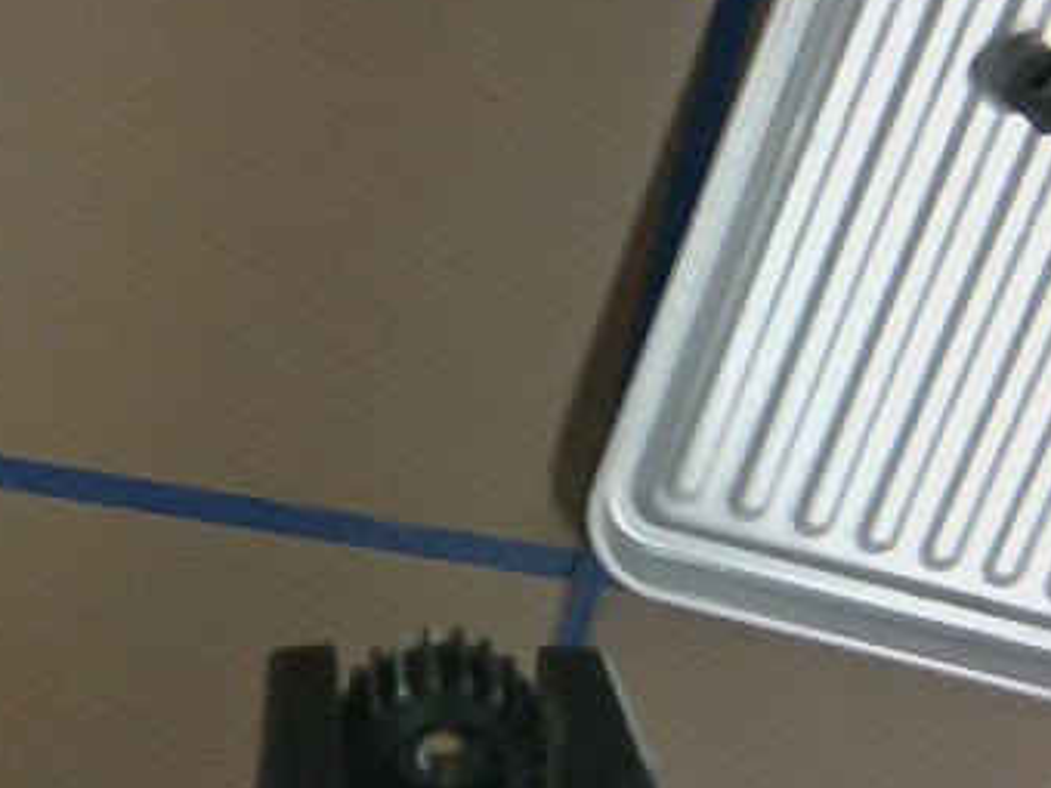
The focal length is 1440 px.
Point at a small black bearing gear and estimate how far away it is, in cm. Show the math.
Location: (443, 743)
Edge pixels: (344, 746), (539, 746)
Apparent span = 539 − 344 = 195 px
Real span ≈ 1.8 cm
Depth = focal length × real span / apparent span = 1440 × 1.8 / 195 = 13.3 cm
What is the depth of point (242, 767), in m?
0.431
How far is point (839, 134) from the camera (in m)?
0.378
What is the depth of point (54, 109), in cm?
37.2
